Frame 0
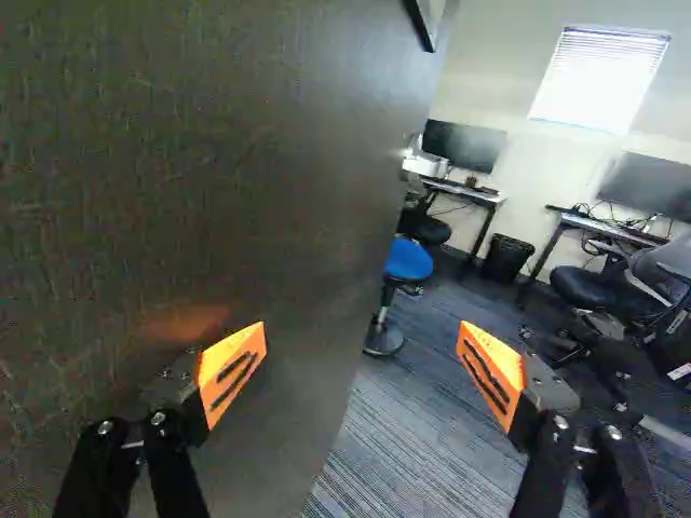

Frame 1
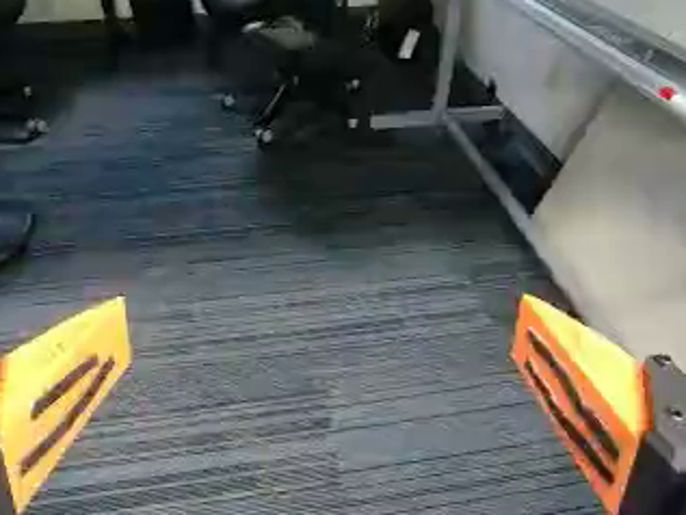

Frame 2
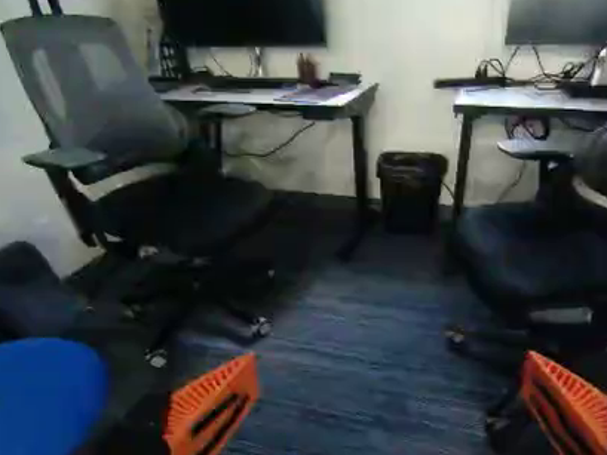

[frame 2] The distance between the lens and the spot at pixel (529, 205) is 99cm.
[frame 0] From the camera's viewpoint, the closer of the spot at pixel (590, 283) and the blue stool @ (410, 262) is the blue stool @ (410, 262).
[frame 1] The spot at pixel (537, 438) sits 116cm from the camera.
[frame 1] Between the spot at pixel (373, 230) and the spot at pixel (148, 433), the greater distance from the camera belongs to the spot at pixel (373, 230).
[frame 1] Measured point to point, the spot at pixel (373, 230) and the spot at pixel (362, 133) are 57cm apart.
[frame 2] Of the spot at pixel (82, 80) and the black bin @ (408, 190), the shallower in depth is the spot at pixel (82, 80).
